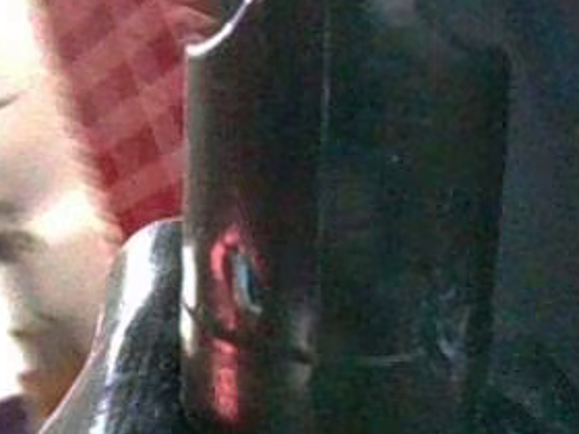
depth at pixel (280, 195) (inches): 2.2
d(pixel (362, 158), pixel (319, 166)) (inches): 0.1
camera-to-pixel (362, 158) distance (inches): 2.2
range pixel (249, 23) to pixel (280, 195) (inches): 0.5
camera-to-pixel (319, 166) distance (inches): 2.2
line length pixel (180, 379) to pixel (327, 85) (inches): 1.0
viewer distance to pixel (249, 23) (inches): 2.3
